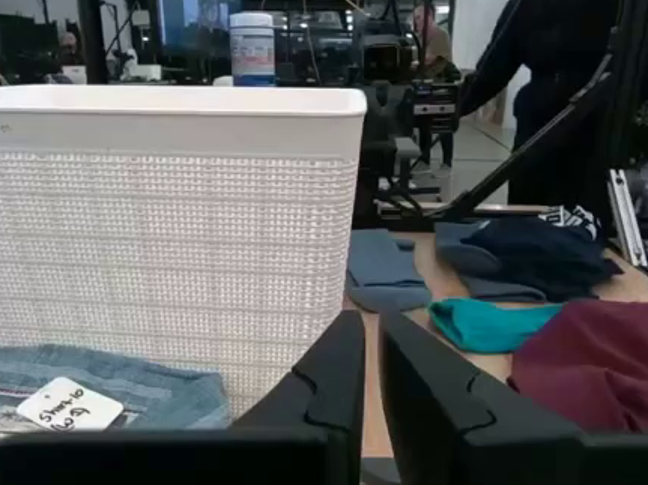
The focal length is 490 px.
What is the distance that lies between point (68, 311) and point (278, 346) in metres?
0.139

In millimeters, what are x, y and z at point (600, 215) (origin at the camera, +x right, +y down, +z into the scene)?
(417, -41, 733)

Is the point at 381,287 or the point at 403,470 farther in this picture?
the point at 381,287

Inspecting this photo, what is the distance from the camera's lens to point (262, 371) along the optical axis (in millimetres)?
323

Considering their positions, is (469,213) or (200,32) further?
(200,32)

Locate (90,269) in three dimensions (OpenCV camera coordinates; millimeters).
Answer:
(-145, 17, 301)

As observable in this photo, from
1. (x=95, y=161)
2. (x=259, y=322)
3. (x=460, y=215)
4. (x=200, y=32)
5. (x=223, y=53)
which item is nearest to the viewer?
(x=95, y=161)

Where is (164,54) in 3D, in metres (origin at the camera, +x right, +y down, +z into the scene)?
(-0.330, -0.389, 1.000)

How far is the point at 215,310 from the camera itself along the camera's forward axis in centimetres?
30.7

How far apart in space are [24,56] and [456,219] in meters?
5.056

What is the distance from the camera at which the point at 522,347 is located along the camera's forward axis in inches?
16.07

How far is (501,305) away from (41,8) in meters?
5.444

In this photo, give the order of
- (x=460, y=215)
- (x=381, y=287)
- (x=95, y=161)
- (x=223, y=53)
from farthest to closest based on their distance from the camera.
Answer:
(x=223, y=53), (x=460, y=215), (x=381, y=287), (x=95, y=161)

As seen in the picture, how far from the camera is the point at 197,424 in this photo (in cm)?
28.0

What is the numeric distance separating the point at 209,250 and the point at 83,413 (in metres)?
0.120

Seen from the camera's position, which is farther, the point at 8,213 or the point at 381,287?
the point at 381,287

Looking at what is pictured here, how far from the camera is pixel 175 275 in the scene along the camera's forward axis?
0.298 meters

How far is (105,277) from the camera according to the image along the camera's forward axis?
0.302 metres

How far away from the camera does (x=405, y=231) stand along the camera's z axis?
2.503ft

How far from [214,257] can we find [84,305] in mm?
97

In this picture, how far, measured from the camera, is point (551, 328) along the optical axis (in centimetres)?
40.8

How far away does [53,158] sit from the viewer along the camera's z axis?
0.891 ft

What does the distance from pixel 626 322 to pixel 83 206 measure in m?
0.407
